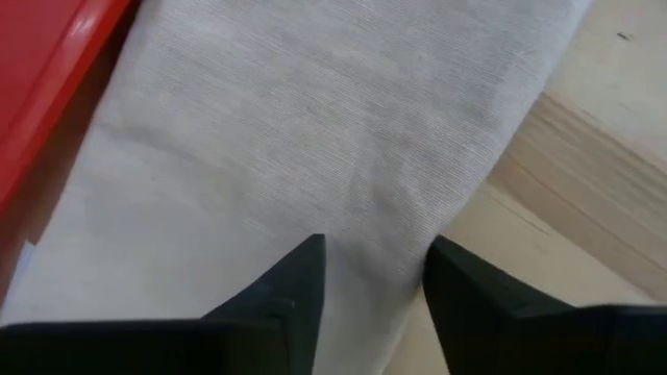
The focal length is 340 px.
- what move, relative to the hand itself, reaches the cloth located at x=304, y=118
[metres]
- 0.022 meters left, 0.039 meters up, 0.011 meters forward.
